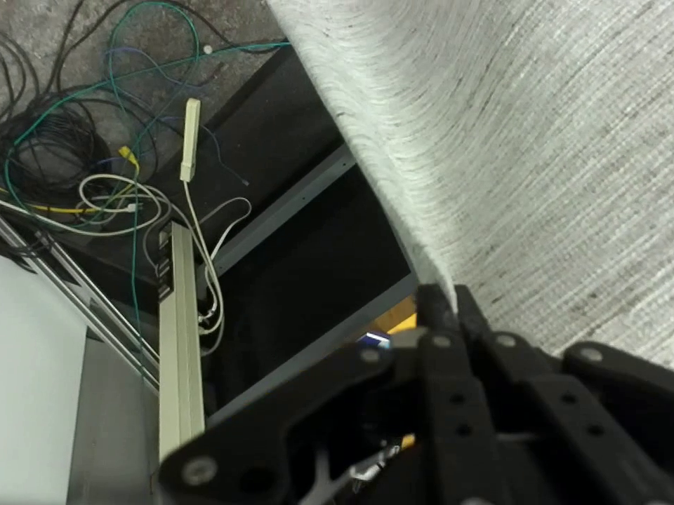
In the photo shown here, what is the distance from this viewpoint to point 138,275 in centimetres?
189.2

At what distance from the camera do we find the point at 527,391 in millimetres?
101

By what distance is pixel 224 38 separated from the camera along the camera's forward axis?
1.370m

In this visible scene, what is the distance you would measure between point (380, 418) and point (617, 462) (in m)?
0.056

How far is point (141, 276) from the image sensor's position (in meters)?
1.899

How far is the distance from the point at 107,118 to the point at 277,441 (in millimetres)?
1557

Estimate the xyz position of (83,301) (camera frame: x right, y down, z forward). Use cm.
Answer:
(-84.5, 16.5, 173.5)

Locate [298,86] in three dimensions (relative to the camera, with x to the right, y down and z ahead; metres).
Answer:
(-0.111, -0.484, 1.504)

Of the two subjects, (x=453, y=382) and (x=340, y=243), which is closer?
(x=453, y=382)

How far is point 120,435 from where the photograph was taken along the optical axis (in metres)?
1.578

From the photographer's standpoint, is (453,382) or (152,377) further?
(152,377)

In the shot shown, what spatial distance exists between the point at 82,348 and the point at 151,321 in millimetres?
237

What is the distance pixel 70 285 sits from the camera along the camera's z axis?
1.727 metres

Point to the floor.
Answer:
(253, 17)

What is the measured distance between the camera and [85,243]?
1.738 meters

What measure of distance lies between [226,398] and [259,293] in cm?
34.0

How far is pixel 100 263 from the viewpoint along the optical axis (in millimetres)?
1814
